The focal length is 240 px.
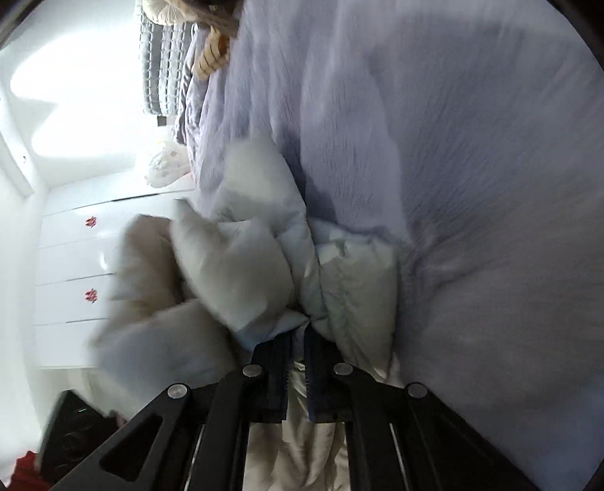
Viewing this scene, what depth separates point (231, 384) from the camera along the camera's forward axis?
68 mm

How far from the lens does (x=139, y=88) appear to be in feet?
4.011

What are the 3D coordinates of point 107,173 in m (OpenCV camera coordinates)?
(-1.976, -0.779, 1.833)

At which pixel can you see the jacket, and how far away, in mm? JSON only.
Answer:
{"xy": [237, 261], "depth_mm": 98}

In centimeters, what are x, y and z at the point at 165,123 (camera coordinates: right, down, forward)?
(-117.8, -109.4, 170.5)

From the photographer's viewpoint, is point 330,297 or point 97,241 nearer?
point 330,297

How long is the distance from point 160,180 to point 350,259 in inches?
86.86

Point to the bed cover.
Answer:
[478,169]

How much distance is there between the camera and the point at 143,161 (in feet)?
5.479

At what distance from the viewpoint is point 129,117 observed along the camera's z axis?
1465mm

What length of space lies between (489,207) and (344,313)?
7.3 centimetres

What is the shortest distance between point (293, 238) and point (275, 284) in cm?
2.4

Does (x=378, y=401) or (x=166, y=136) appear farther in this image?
(x=166, y=136)

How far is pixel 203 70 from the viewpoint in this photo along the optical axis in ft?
1.303

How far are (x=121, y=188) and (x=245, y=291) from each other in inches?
98.10

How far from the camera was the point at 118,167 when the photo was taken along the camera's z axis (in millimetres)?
1852

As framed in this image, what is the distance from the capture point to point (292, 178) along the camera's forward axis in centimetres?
12.3

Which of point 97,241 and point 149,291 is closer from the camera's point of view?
point 149,291

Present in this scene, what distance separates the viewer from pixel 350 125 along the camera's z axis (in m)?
0.079
